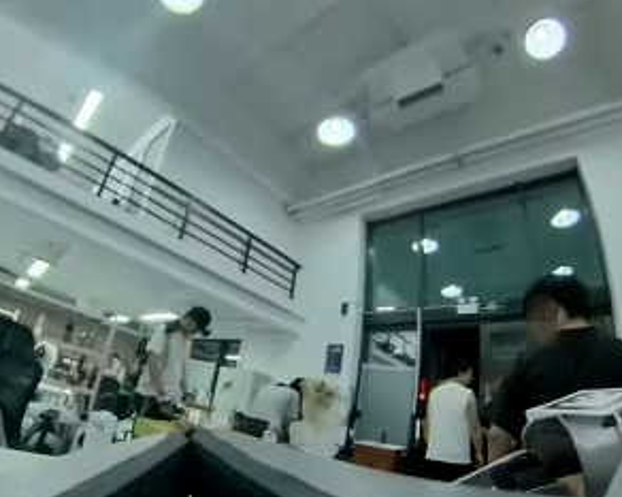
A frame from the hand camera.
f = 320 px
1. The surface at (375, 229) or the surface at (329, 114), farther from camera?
the surface at (375, 229)
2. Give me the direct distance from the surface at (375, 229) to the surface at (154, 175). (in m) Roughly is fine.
approx. 4.3 m
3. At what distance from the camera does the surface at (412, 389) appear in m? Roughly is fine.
approx. 4.9 m
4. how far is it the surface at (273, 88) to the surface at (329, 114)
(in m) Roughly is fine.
approx. 1.0 m
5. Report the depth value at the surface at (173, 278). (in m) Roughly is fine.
approx. 4.0 m
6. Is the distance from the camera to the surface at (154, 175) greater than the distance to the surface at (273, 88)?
no
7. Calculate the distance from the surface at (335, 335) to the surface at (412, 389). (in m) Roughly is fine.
approx. 1.5 m
